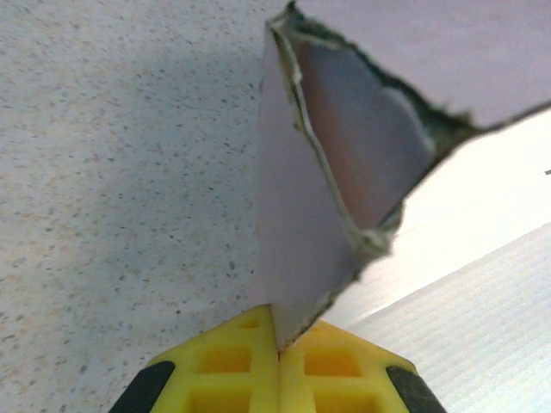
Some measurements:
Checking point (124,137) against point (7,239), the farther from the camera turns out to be point (124,137).
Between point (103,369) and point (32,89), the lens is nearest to point (103,369).
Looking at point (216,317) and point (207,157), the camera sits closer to point (216,317).
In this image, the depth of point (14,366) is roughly 17 cm.
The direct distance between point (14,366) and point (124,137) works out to 14 cm.
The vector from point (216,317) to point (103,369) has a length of 6 cm.
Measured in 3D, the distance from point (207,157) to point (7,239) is 13 cm.
